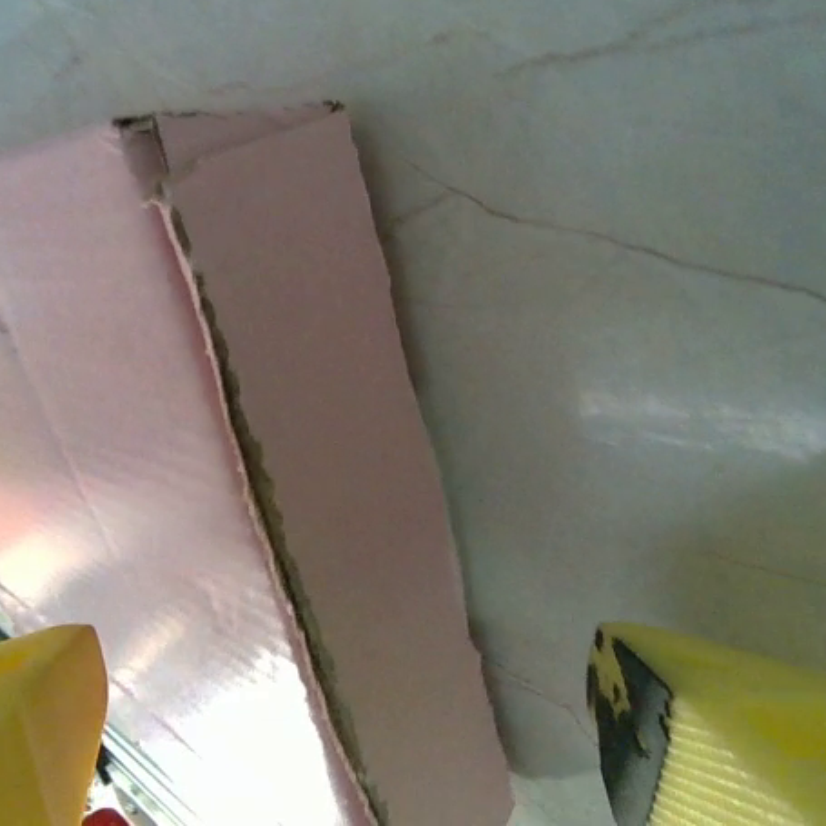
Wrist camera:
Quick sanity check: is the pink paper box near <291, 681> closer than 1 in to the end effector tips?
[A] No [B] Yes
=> B
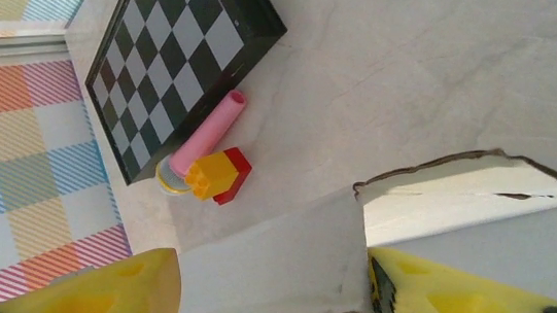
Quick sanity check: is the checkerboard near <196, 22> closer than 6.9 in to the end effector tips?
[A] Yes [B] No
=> B
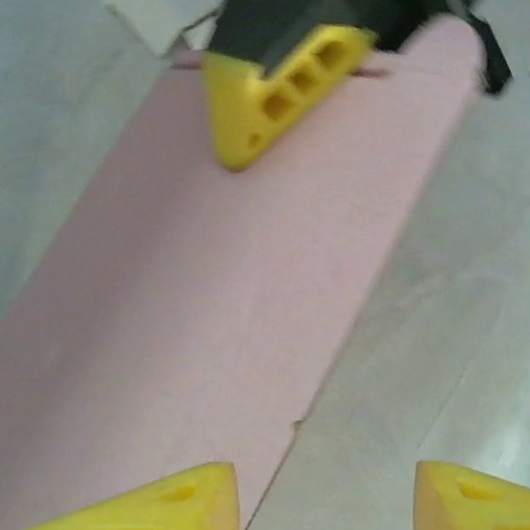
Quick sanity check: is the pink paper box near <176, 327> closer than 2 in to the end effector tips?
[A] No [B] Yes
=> A
